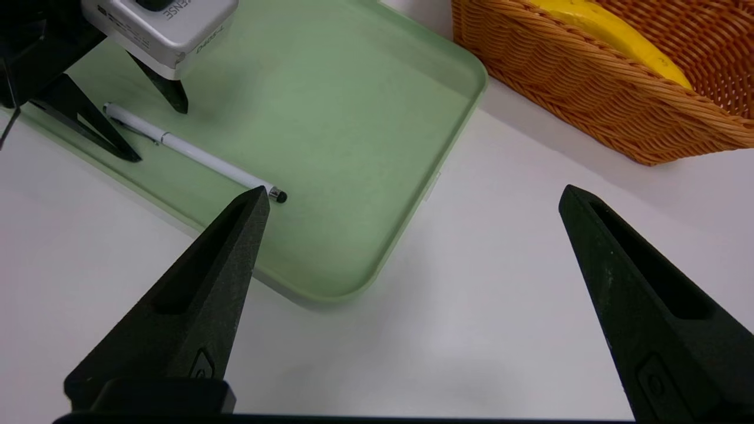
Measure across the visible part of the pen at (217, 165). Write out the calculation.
True span ~ 13.8 cm
Edges: (105, 107), (284, 200)
Span in the image = sqrt((284 - 105)**2 + (200 - 107)**2) = 202 px
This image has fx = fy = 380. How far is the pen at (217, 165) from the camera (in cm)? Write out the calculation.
Depth = focal length * true span / span in the image = 380 * 13.8 / 202 = 26.0 cm
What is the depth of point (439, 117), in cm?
32.0
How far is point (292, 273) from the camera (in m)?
0.24
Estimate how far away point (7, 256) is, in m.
0.21
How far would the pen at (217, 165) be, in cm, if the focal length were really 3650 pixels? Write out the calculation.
Depth = focal length * true span / span in the image = 3650 * 13.8 / 202 = 249.4 cm
